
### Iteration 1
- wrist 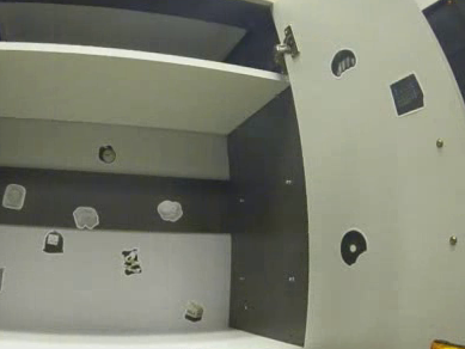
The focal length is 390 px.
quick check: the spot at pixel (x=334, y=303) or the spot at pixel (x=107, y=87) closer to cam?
the spot at pixel (x=334, y=303)
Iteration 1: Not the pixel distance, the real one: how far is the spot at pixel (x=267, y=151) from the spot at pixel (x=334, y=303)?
33.2 cm
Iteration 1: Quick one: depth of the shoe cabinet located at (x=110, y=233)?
70.2 cm

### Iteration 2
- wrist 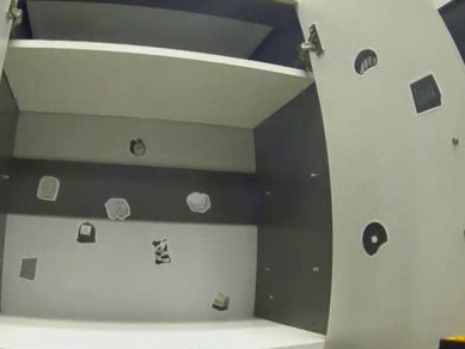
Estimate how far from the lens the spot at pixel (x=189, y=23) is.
74.5 cm
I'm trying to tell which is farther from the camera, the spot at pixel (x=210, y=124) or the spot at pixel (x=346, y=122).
the spot at pixel (x=210, y=124)
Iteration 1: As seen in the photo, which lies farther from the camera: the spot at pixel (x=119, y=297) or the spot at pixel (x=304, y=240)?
the spot at pixel (x=119, y=297)
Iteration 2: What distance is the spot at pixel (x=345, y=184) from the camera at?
53.3 cm

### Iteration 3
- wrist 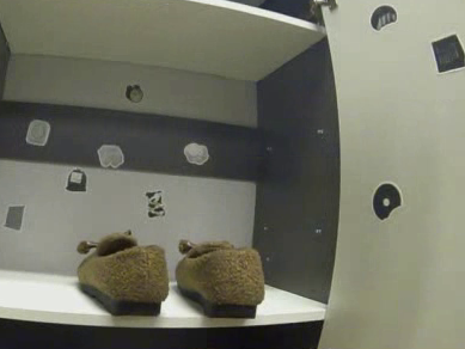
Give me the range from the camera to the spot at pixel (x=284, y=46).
63.4 cm
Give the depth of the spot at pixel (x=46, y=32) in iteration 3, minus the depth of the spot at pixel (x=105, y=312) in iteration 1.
-12.0 cm

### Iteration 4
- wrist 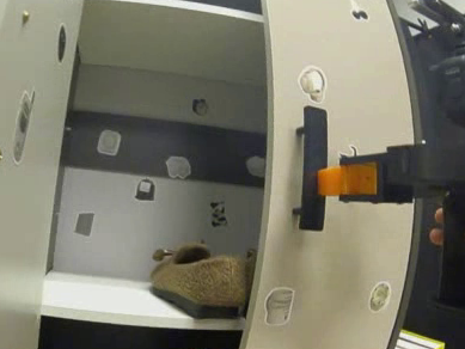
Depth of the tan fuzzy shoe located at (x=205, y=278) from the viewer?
43.6 cm
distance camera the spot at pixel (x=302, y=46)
49.3 cm
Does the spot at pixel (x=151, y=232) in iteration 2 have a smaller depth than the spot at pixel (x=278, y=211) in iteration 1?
nope

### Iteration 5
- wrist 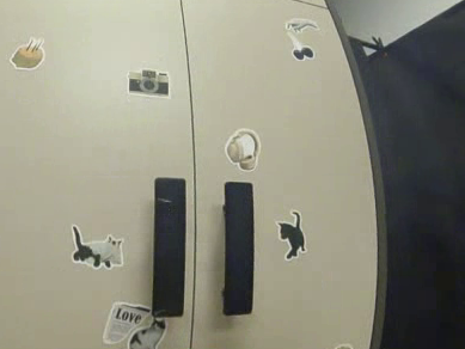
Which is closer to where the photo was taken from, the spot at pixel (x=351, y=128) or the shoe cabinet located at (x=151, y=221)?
the shoe cabinet located at (x=151, y=221)
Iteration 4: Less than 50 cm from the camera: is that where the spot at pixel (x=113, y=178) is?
nope
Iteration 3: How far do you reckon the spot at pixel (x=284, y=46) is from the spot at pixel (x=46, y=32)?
40.6 cm
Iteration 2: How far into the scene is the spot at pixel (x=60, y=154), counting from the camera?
71.6 cm
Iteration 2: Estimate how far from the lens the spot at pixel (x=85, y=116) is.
74.0 cm
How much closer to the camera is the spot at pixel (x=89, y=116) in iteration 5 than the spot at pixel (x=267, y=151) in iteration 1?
29.6 cm
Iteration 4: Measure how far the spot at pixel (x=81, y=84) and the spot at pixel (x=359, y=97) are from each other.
50.8 cm
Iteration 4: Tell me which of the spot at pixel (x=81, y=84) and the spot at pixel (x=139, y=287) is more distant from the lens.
the spot at pixel (x=81, y=84)
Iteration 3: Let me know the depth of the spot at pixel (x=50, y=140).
64.2 cm
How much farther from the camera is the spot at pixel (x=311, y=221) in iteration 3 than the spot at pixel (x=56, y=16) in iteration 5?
19.3 cm
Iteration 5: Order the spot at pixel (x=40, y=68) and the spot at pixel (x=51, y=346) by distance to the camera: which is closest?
the spot at pixel (x=51, y=346)
